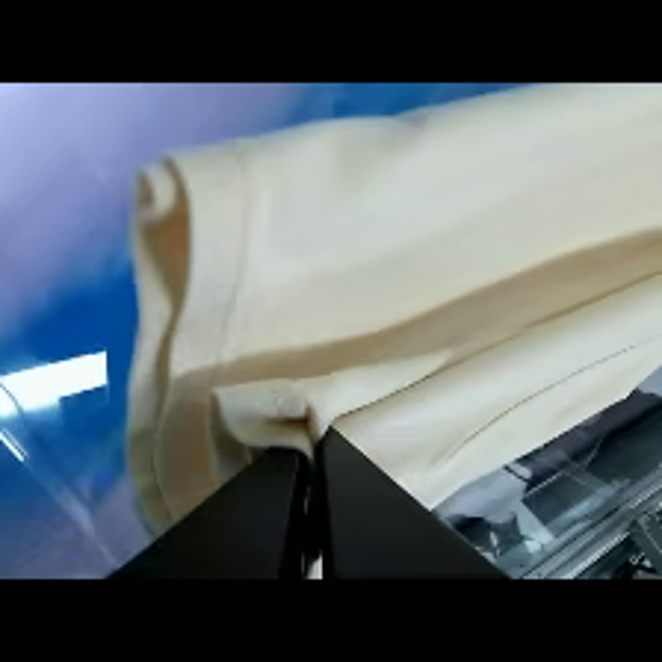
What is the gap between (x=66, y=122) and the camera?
0.433 feet

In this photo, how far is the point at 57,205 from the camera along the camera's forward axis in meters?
0.141

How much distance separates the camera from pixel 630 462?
570 mm

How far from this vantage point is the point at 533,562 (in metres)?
0.575

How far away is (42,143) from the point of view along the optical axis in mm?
132

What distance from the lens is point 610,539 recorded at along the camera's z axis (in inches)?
25.30

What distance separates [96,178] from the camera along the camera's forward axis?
142 mm

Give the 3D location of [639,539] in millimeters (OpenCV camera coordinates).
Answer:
(302, 180, 648)

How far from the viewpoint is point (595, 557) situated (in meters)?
0.642

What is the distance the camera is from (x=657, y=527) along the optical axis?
0.658m
